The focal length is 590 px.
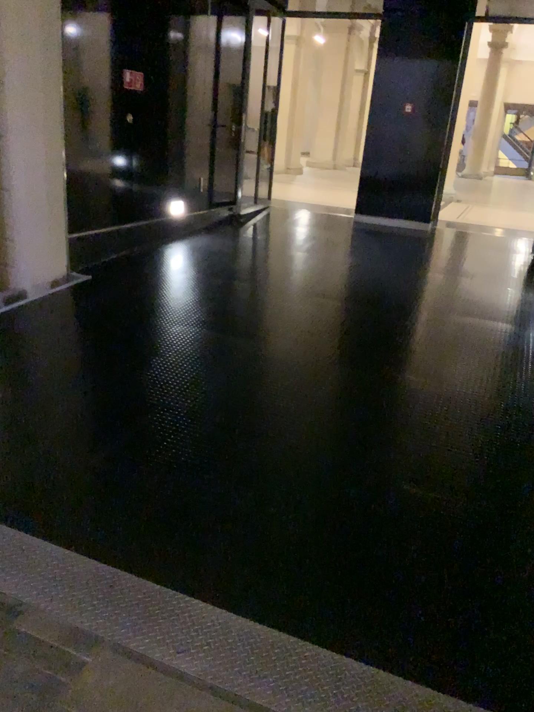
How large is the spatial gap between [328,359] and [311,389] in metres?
0.45

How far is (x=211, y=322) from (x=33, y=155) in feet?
6.65

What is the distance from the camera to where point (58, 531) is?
2217 mm

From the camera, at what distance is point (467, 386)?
3.54 m

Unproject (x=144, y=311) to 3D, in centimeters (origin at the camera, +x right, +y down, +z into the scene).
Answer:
(-91, -27, 442)

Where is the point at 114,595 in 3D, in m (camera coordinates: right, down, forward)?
(-0.50, 0.82, 1.96)

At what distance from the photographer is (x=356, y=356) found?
12.7ft

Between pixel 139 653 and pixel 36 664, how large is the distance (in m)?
0.29

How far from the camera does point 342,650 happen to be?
181 centimetres

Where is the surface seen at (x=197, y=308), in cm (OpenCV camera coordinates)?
(-52, -30, 453)

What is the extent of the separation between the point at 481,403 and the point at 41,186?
3724mm

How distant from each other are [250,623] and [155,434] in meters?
1.21

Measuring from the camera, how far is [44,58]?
14.6 feet

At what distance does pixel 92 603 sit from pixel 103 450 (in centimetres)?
91

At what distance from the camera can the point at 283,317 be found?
4.45m

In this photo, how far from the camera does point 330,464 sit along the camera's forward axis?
276 centimetres

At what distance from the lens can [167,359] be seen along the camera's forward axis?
12.1 ft

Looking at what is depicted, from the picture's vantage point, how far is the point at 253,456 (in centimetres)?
277
